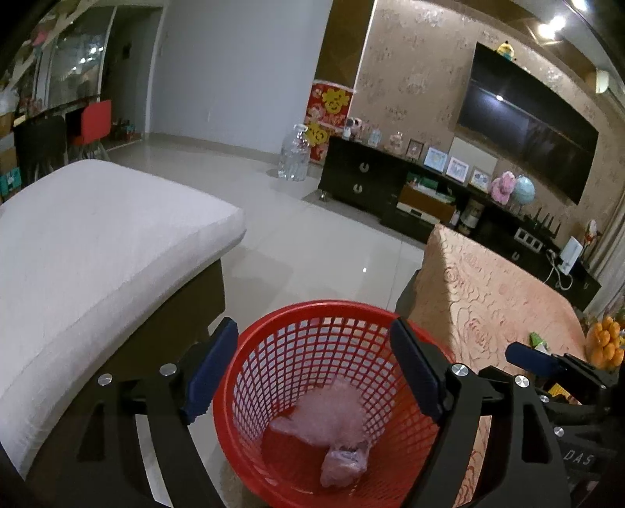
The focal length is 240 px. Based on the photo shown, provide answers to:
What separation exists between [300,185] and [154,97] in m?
2.574

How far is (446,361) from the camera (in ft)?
0.252

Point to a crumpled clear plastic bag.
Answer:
(332, 418)

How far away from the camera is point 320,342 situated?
255 millimetres

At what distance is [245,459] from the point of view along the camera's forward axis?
0.344 ft

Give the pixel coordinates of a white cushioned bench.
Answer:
[98,242]

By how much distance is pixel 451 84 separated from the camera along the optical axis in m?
1.156

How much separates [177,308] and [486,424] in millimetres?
512

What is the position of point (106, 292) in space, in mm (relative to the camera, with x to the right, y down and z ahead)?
(-249, 39, 212)

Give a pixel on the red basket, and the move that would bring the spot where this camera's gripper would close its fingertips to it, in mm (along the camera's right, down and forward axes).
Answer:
[313,391], offset (0, 129, 142)

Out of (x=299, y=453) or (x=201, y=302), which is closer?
(x=299, y=453)

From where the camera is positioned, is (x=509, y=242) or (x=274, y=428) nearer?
(x=274, y=428)

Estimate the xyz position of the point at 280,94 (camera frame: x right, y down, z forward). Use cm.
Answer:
(-27.1, -139.2, 168.2)

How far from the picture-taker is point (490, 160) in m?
1.291

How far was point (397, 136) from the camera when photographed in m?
1.257

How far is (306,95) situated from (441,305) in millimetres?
1879

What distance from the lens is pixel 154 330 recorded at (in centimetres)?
32.7

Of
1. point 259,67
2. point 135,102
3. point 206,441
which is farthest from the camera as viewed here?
point 135,102

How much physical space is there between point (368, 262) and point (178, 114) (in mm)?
2715

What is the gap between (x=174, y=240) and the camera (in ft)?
1.032
